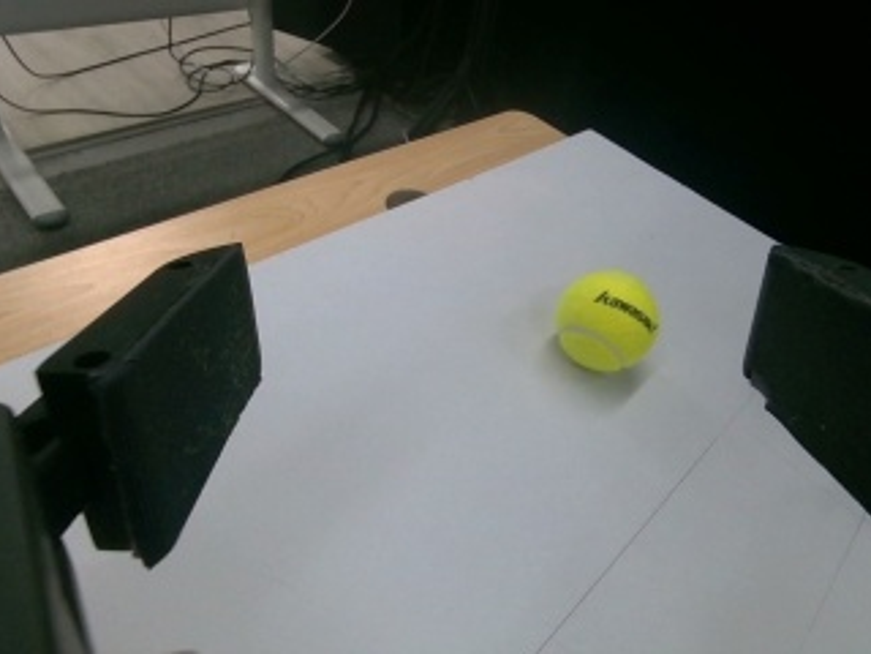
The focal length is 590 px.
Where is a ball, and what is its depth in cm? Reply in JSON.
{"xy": [611, 320], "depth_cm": 36.2}
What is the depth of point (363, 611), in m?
0.270
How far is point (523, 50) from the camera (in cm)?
152.4
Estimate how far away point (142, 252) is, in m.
0.432
